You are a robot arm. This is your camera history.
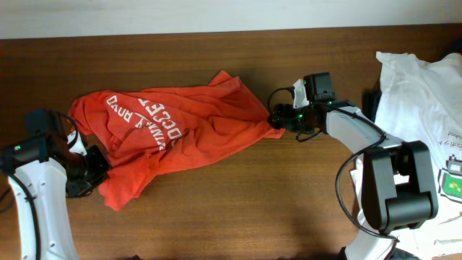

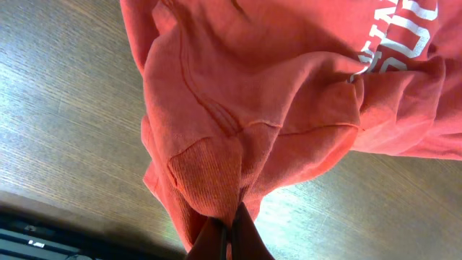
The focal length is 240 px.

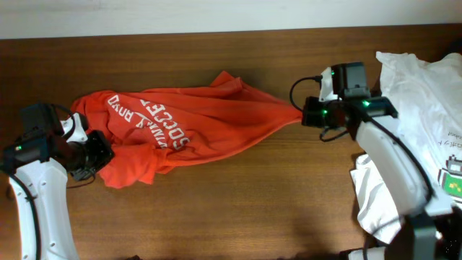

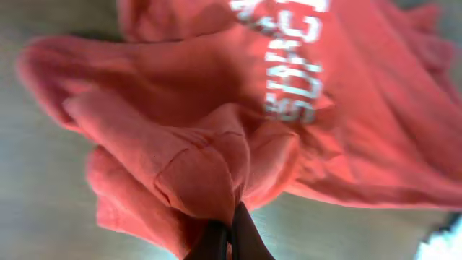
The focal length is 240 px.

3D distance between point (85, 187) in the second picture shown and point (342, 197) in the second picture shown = 12.6 inches
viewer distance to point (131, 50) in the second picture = 7.9 inches
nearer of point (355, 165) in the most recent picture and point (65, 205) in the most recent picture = point (65, 205) in the most recent picture
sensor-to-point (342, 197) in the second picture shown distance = 12.6 inches
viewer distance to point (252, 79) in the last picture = 10.7 inches
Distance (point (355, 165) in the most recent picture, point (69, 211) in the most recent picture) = 14.2 inches
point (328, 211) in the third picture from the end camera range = 12.8 inches
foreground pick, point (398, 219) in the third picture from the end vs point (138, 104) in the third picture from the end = point (138, 104) in the third picture from the end
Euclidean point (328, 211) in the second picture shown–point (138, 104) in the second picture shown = 11.1 inches
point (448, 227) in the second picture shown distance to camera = 15.3 inches
